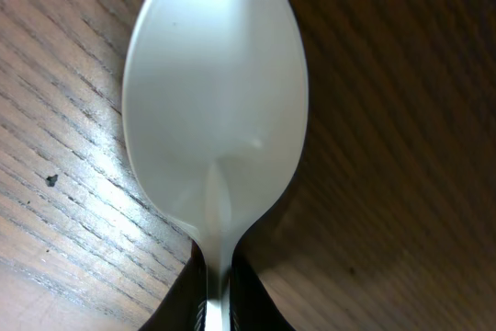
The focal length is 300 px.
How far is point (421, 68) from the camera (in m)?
0.07
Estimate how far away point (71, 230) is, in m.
0.09
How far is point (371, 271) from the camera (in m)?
0.10
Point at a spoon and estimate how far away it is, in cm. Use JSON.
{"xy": [215, 84], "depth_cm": 6.7}
